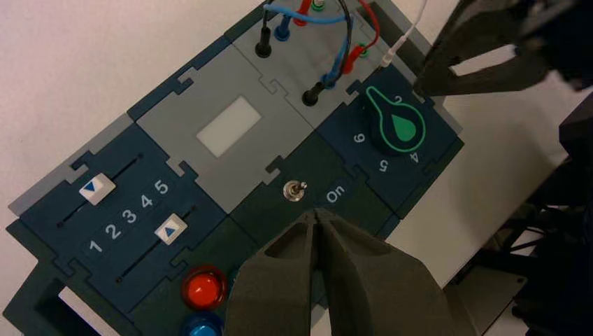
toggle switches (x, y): (294, 190)
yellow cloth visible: No.
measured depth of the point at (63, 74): 29.0 centimeters.
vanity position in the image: Not in the image.
